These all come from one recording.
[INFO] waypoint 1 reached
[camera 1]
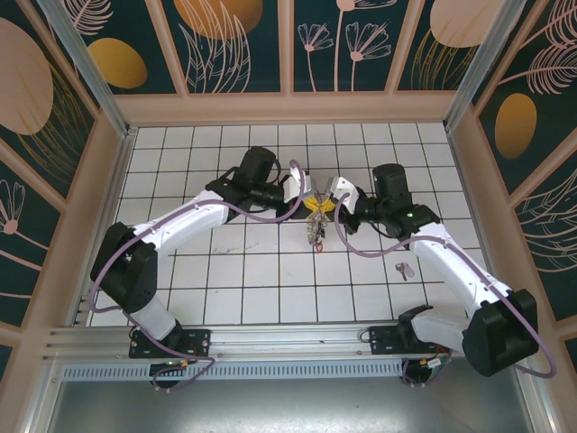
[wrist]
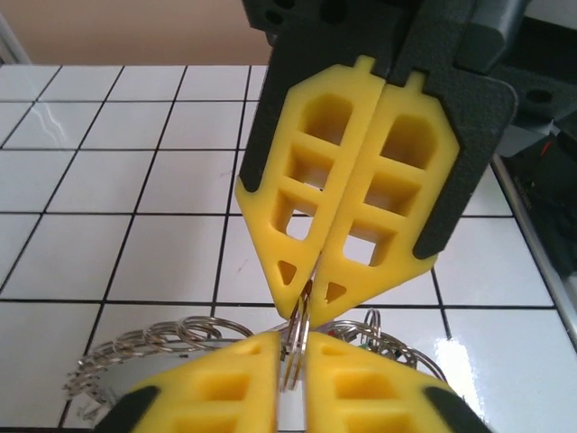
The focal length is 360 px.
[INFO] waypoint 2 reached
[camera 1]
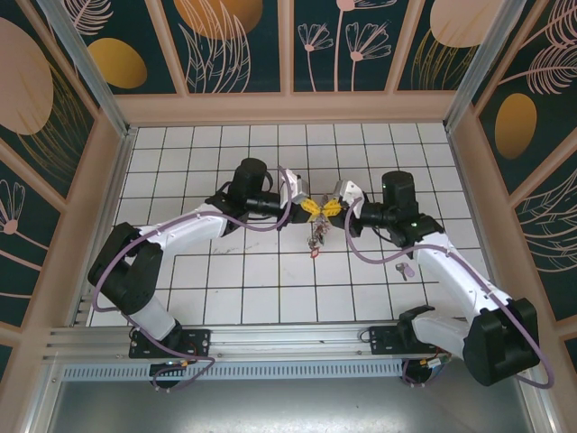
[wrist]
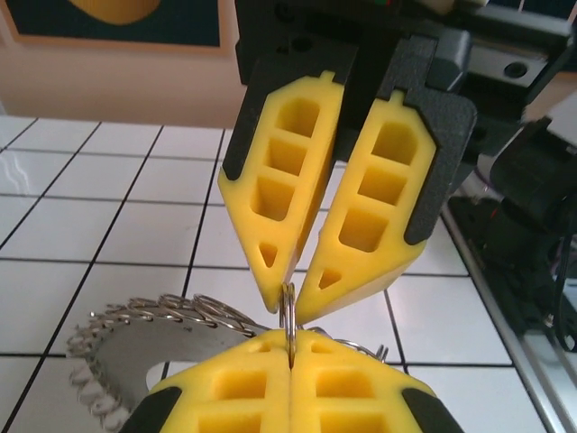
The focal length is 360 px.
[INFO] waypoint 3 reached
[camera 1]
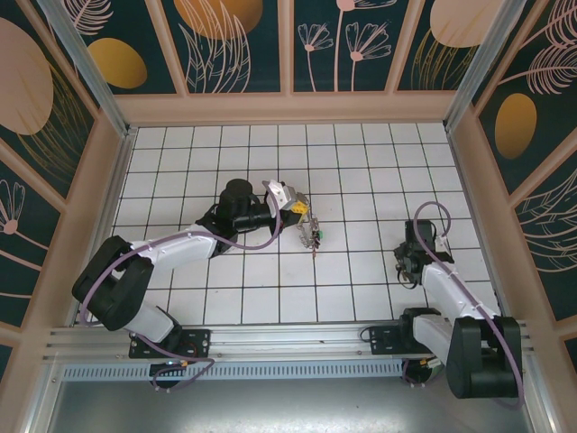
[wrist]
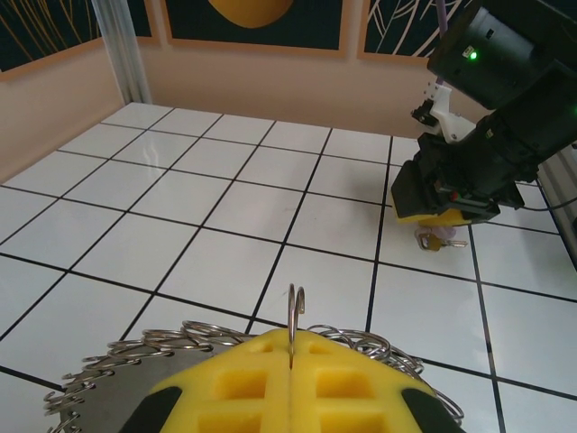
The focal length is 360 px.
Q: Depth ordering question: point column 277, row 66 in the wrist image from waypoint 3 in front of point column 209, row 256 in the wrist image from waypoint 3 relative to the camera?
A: no
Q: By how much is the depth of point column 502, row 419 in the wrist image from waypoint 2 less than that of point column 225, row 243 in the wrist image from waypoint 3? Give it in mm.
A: 116
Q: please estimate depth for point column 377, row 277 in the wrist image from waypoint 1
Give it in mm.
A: 89
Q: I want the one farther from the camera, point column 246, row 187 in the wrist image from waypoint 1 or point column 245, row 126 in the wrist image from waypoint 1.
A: point column 245, row 126 in the wrist image from waypoint 1
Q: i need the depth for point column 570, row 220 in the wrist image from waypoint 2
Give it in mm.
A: 304
